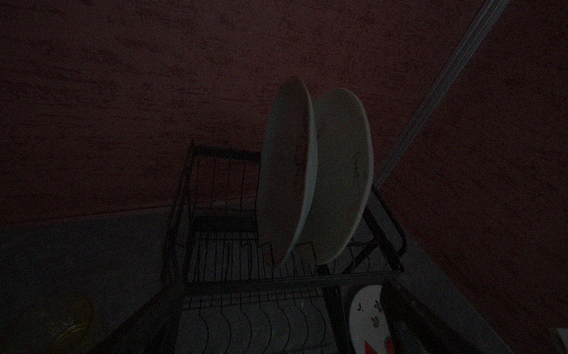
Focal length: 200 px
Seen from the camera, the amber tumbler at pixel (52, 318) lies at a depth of 10 inches.
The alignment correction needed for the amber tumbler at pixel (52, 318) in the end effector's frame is 12 inches to the left and 7 inches down.
